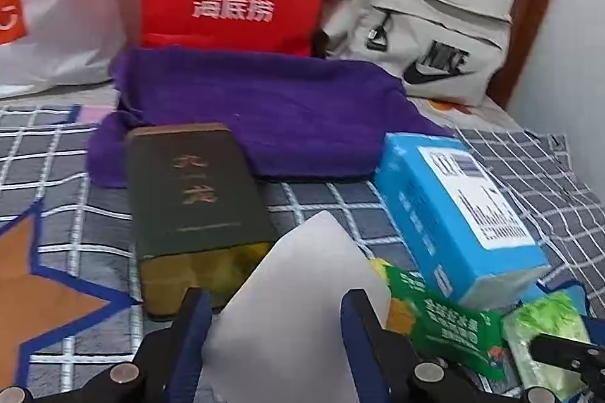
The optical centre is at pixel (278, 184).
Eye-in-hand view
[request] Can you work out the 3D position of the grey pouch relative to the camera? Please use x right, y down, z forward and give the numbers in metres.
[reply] (0.207, -0.229, 0.494)
